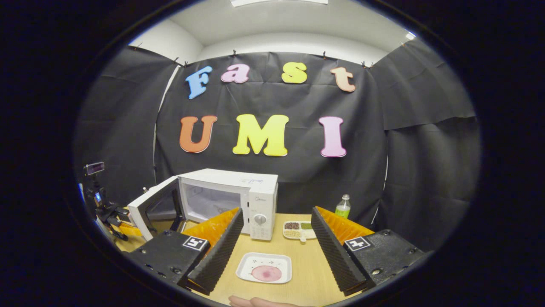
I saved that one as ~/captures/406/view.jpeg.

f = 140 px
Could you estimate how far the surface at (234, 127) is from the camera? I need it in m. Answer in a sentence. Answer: The distance between the lens and the surface at (234, 127) is 0.885 m.
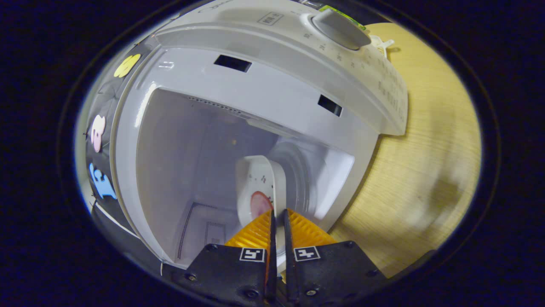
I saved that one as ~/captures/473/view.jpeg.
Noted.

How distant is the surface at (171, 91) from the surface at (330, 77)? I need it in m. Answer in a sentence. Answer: The surface at (330, 77) and the surface at (171, 91) are 0.105 m apart.
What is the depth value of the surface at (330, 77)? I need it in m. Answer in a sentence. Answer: The camera sees the surface at (330, 77) at a depth of 0.067 m.
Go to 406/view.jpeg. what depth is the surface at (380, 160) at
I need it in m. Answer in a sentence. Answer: Along the camera's viewing axis, the surface at (380, 160) is 0.758 m out.
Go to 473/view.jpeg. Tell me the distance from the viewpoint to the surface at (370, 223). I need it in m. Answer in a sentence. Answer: The z-distance from the camera to the surface at (370, 223) is 0.111 m.
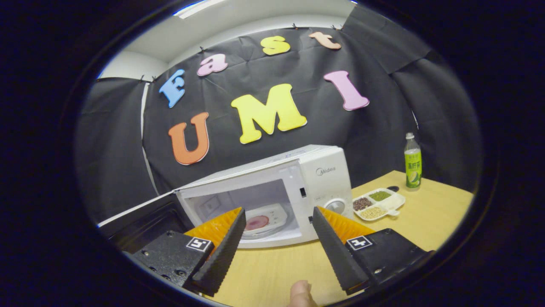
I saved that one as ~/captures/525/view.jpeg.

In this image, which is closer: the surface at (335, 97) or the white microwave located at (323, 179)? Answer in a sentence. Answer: Out of the surface at (335, 97) and the white microwave located at (323, 179), closest to the camera is the white microwave located at (323, 179).
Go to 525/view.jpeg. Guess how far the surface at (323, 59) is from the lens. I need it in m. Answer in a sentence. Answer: The estimated depth of the surface at (323, 59) from the camera is 0.611 m.
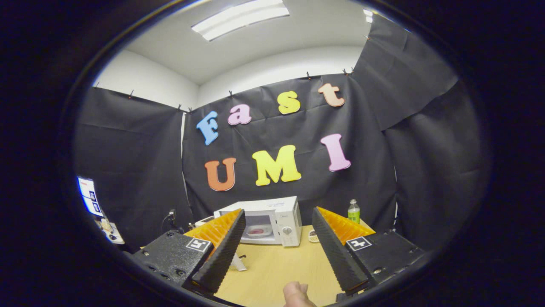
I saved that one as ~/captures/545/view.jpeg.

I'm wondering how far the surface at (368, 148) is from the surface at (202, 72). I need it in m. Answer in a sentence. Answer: The surface at (368, 148) lies at a distance from the surface at (202, 72) of about 2.657 m.
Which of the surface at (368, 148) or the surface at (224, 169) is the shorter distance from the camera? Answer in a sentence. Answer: Of the two, the surface at (368, 148) and the surface at (224, 169), the one nearest the camera is the surface at (368, 148).
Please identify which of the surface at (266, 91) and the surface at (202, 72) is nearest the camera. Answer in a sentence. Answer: When the surface at (266, 91) and the surface at (202, 72) are compared by distance to the camera, the closer is the surface at (266, 91).
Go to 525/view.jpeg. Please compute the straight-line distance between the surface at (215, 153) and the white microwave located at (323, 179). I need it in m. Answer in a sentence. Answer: The estimated distance from the white microwave located at (323, 179) to the surface at (215, 153) is 0.634 m.
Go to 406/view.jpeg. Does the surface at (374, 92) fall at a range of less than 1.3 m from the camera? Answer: yes
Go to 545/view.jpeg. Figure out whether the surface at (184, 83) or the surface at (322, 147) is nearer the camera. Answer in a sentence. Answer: Of the surface at (322, 147) and the surface at (184, 83), the one in front from the camera's view is the surface at (322, 147).
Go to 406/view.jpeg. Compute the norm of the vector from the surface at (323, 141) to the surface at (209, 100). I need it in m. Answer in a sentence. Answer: As the crow flies, the surface at (323, 141) to the surface at (209, 100) is 0.897 m.
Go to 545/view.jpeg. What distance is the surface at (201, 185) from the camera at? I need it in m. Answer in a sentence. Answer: From the lens, the surface at (201, 185) is about 1.054 m away.
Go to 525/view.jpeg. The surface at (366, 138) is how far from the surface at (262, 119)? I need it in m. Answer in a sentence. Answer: The surface at (262, 119) and the surface at (366, 138) sit about 0.554 m from each other.
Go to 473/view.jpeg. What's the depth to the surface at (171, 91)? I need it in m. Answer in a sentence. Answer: Measured from the camera, the surface at (171, 91) is 0.062 m away.
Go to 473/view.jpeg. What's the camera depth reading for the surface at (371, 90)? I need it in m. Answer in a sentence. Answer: From the lens, the surface at (371, 90) is about 0.063 m away.
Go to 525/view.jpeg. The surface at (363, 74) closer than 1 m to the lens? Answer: yes
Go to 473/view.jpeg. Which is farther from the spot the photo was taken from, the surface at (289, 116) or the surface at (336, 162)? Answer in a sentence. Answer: As for the surface at (289, 116) and the surface at (336, 162), the farther away is the surface at (336, 162).
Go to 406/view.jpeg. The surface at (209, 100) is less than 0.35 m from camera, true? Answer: no
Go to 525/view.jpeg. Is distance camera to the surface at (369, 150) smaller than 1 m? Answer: yes
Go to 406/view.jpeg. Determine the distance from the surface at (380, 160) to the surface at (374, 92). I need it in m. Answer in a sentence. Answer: distance from the surface at (380, 160) to the surface at (374, 92) is roughly 0.630 m
